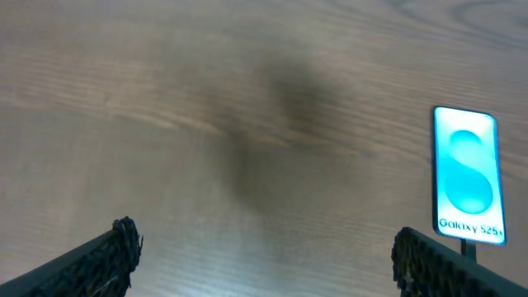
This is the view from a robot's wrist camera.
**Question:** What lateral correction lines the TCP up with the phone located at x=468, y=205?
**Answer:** 228 mm to the right

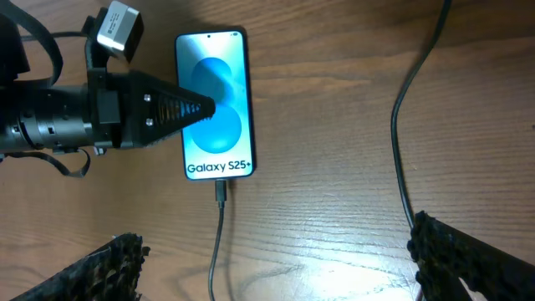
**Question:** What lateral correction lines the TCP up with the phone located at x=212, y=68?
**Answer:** 59 mm to the left

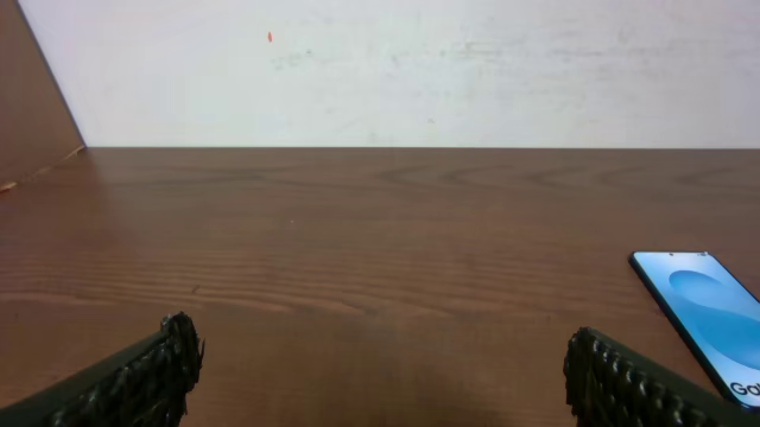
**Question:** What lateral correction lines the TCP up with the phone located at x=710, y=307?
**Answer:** 266 mm to the right

